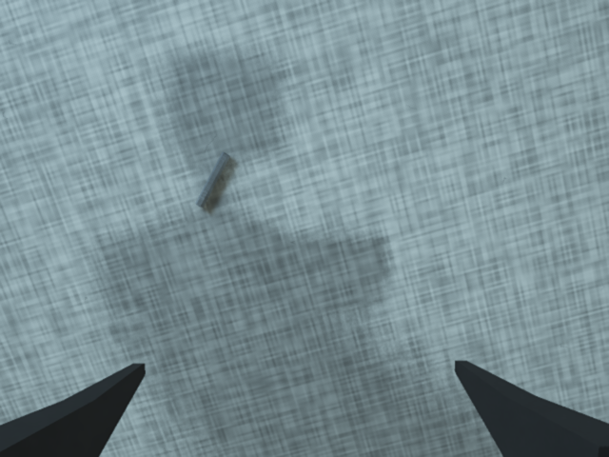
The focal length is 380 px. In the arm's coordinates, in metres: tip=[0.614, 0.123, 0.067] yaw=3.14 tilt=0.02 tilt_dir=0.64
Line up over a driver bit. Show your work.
Driver bit: pixel (212, 179)
Spot straight below the gripper: (303, 258)
Offset right in the image ~ -0.064 m
Offset up in the image ~ 0.059 m
Image right, in the arm's axes = (cos(yaw), sin(yaw)) = (cos(3.14), sin(3.14)) = (-1.000, 0.002)
Image up, in the arm's axes = (-sin(yaw), cos(yaw)) = (-0.002, -1.000)
Move = offset right * image right + offset up * image up = -0.064 * (-1.000, 0.002) + 0.059 * (-0.002, -1.000) = (0.064, -0.059) m
Target = tip + move = (0.614, 0.123) + (0.064, -0.059) = (0.678, 0.064) m
Length of the move = sqrt(0.064**2 + (-0.059)**2) = 0.087 m
Already lined up (within 0.02 m)? 0.087 >= 0.02, so no
